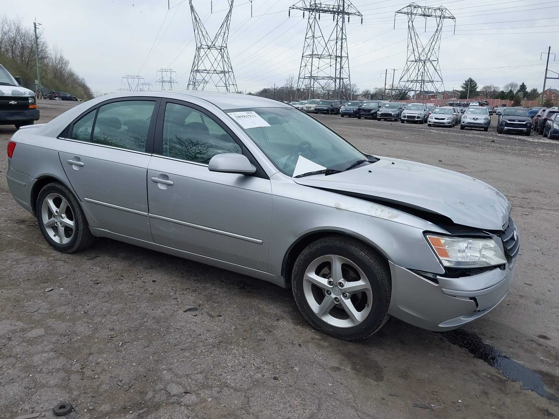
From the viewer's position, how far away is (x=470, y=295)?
281 centimetres

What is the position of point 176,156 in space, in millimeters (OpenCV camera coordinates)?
(-847, -441, 3766)

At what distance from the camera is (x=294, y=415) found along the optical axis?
8.02 ft

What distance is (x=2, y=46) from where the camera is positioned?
2915 inches

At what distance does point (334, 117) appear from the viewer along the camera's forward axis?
1532 inches

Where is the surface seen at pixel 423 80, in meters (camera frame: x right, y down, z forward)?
(20.94, -18.78, 66.83)

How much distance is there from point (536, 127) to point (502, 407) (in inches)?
1256

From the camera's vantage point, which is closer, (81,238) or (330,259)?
(330,259)

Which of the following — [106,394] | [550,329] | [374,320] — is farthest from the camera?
[550,329]

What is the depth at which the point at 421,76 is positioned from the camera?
66576mm

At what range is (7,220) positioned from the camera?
17.9 feet

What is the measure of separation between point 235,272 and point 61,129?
220cm

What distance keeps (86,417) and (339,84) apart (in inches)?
2124

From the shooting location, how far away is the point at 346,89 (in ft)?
207

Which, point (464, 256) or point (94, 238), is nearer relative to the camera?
point (464, 256)

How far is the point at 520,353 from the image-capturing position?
321 centimetres

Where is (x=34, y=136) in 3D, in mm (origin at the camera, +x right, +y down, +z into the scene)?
(-2471, -736, 4607)

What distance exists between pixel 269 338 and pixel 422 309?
3.44 ft

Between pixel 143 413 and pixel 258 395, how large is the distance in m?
0.62

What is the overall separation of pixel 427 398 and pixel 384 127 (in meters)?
25.9

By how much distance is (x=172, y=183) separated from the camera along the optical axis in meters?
3.68

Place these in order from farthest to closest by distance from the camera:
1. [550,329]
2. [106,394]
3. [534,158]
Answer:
[534,158], [550,329], [106,394]

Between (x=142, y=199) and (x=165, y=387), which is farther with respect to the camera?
(x=142, y=199)
